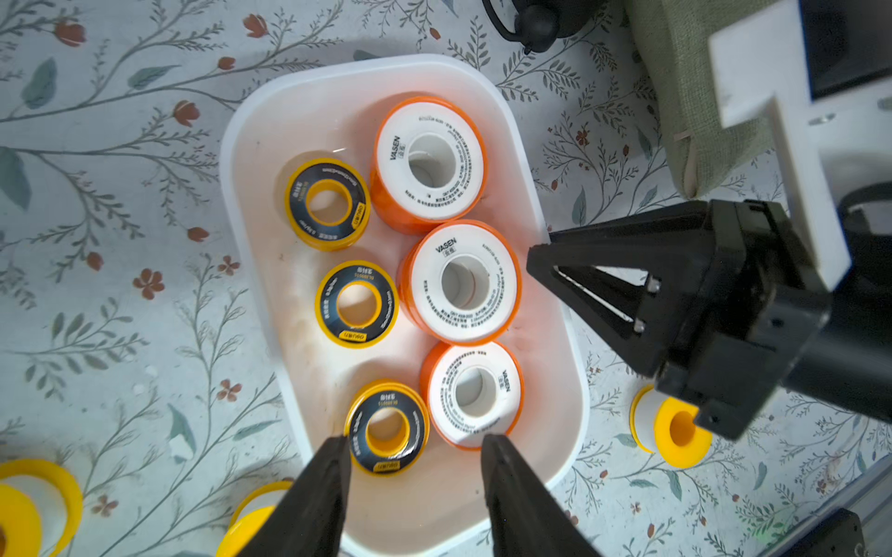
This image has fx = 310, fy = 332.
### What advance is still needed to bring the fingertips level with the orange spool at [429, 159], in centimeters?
About 15.1 centimeters.

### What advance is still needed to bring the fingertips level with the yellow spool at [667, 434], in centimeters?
About 11.2 centimeters.

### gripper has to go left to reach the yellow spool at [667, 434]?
No.

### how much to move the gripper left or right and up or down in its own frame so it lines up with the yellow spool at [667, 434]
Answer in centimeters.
Right 20.1 centimeters and down 13.8 centimeters.

